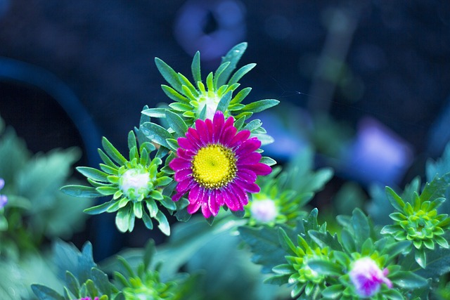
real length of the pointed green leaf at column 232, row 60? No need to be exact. 1 inch.
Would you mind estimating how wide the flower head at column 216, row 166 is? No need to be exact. 2 inches.
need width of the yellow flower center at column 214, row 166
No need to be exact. 1 inch.
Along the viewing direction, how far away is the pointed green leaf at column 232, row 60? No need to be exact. 17 inches.
